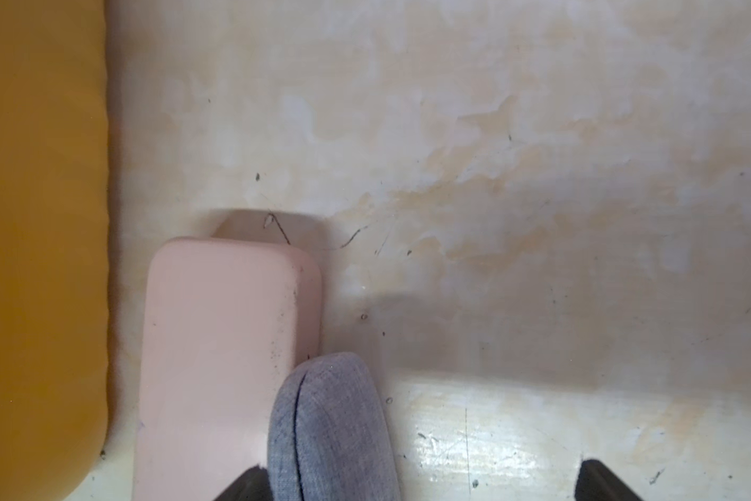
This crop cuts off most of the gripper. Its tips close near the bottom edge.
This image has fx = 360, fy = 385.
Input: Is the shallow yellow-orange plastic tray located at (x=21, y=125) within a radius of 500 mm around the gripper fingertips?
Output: yes
